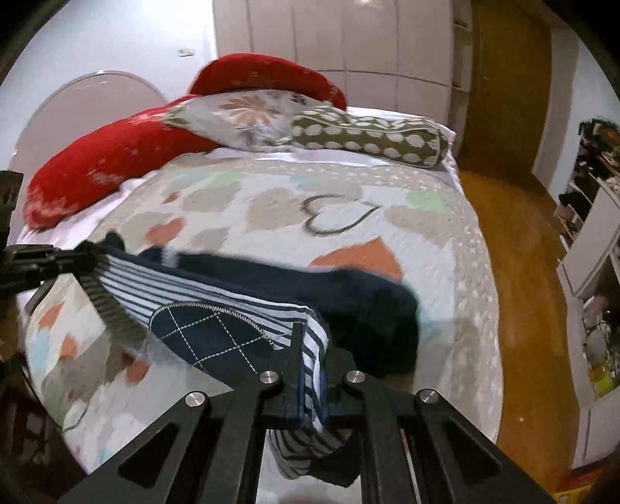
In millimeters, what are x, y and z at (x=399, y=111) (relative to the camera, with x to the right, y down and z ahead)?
(752, -1257, 1512)

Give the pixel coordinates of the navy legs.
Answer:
(368, 306)

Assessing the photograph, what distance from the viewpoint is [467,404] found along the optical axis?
167mm

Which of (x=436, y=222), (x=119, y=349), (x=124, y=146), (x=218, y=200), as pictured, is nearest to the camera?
(x=119, y=349)

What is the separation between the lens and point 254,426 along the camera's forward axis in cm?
5.5

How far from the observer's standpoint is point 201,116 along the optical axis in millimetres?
567

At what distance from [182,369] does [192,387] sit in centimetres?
2.4

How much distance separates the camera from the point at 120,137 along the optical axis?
0.520 m

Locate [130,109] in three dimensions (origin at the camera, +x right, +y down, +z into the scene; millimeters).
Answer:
(-1254, -1126, 1068)

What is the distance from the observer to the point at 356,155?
0.527 meters

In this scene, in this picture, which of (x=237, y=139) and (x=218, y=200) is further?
(x=237, y=139)

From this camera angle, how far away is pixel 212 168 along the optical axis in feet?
1.814

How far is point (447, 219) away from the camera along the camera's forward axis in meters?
0.346

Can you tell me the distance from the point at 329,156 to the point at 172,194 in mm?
390

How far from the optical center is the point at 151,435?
4.4 cm

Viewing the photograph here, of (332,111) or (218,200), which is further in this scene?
(332,111)

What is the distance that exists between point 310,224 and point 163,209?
1.097 feet

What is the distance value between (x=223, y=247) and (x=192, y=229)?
0.094 metres
